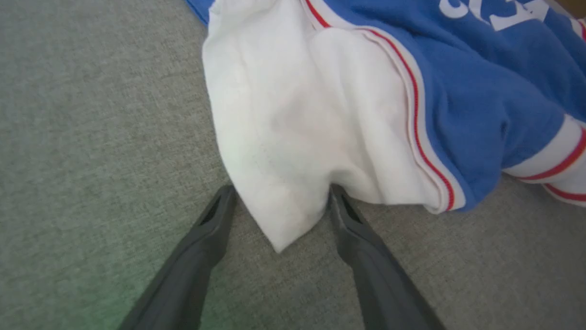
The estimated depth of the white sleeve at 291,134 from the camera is 94 mm.
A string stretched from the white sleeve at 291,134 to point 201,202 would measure 45 mm.
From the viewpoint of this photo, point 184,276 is 63 mm away.
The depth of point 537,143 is 107 mm.
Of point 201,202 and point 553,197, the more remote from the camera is point 553,197.
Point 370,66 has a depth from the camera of 104 mm.
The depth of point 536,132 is 105 mm.
